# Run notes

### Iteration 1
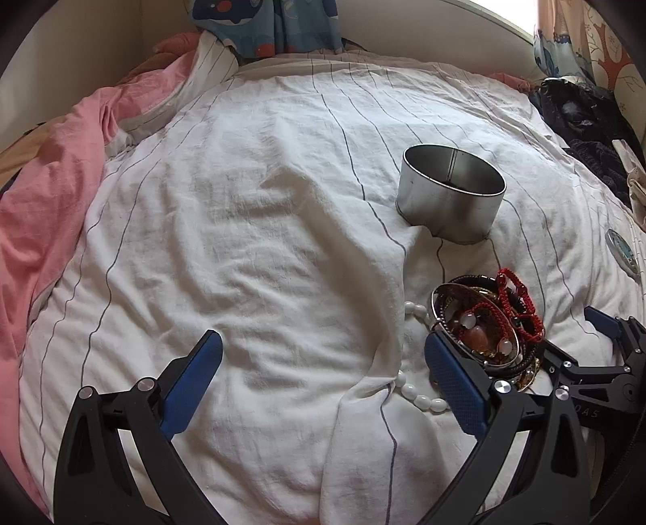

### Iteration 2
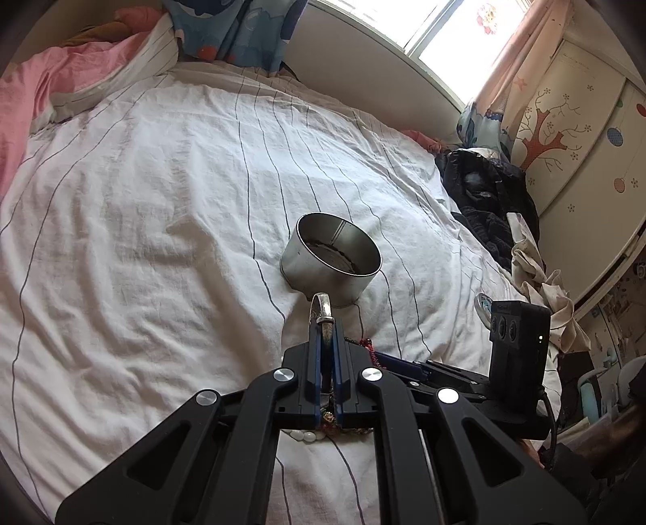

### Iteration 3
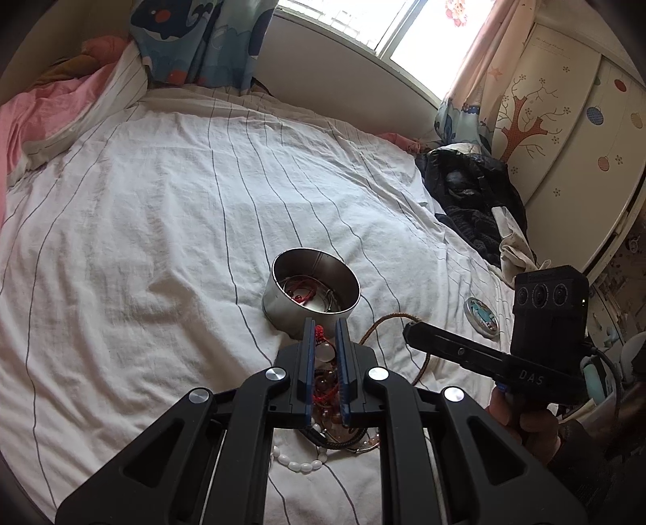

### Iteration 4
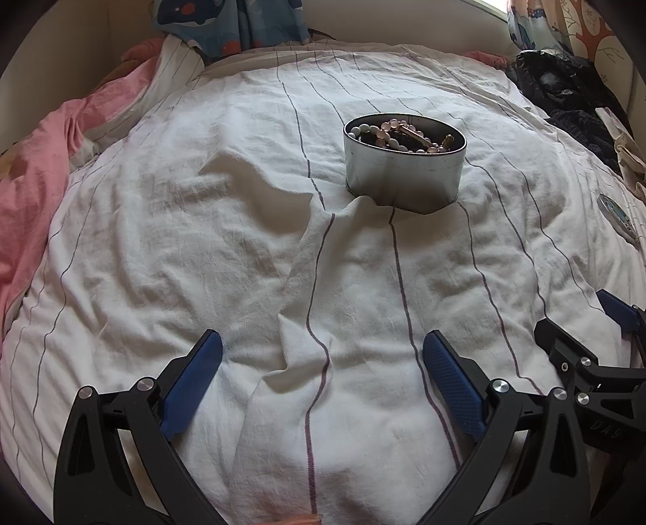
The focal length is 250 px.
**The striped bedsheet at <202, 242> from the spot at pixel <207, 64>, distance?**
Roughly 80.5cm

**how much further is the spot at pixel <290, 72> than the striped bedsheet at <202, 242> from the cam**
Roughly 34.8cm

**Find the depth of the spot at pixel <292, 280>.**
Roughly 11.1cm

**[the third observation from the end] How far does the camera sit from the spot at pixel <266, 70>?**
Roughly 69.6cm

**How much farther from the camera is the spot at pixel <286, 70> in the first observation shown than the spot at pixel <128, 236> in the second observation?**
39.8cm

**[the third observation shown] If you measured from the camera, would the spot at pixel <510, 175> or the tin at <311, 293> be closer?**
The tin at <311, 293>

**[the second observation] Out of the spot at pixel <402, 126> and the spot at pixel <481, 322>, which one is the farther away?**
The spot at pixel <402, 126>

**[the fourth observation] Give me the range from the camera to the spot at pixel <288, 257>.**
Roughly 13.1cm

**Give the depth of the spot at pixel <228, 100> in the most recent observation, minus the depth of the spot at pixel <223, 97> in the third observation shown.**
-28.4cm

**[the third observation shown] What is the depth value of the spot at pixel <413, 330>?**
Roughly 15.4cm

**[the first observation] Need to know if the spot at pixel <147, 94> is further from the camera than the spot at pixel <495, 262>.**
Yep

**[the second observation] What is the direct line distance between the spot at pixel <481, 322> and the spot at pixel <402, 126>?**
Roughly 110.3cm

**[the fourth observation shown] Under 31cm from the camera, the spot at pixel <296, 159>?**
Yep

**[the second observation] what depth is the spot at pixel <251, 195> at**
Roughly 29.8cm

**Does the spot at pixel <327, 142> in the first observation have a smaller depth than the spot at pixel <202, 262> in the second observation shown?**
Nope

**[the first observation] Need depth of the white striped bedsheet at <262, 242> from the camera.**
Roughly 16.8cm

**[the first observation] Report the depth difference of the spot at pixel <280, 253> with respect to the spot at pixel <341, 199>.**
Roughly -3.4cm

